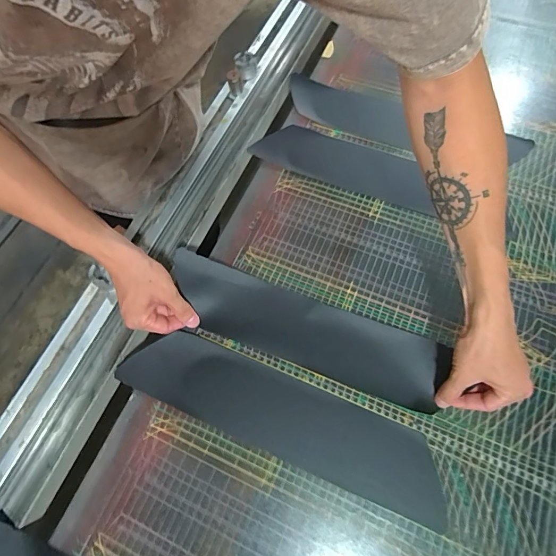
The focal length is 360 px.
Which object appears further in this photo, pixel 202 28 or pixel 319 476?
pixel 319 476

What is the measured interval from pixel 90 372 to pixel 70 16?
0.406m

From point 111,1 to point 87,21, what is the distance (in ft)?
0.070

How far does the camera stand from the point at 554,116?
2.064ft

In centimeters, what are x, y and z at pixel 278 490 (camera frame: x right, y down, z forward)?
(0.1, 24.6, 42.0)

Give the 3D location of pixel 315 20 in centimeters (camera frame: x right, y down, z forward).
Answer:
(7.4, -50.9, 71.8)

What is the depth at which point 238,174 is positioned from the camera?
63.6 cm

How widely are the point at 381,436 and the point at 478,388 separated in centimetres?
12.9

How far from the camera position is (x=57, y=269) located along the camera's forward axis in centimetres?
140.6

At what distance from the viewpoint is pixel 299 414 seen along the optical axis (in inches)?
17.84

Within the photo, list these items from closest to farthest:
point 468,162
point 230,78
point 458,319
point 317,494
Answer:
point 468,162 → point 317,494 → point 458,319 → point 230,78

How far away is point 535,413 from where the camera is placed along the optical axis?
1.432 ft

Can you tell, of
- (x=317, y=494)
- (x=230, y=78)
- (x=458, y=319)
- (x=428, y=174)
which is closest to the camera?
(x=428, y=174)

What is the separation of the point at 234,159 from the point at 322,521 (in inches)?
21.00

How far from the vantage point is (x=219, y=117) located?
64.2cm

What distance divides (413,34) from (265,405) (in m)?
0.407

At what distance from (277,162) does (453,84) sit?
331 millimetres

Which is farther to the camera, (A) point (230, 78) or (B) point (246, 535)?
(A) point (230, 78)

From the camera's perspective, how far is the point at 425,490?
412 mm

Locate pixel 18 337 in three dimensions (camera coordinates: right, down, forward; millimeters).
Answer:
(-950, 217, 1329)

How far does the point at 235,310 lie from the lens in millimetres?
498

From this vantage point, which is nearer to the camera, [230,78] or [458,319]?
[458,319]

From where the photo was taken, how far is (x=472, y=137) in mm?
326
